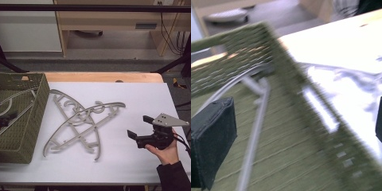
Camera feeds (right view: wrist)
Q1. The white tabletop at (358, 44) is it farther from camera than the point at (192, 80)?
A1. Yes

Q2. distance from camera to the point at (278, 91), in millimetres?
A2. 348

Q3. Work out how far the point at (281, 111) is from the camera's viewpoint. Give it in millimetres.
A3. 317

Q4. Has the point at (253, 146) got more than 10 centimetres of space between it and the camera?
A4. Yes

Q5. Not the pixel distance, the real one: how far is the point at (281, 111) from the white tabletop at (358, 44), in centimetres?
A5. 30.1

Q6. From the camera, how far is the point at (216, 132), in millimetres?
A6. 76

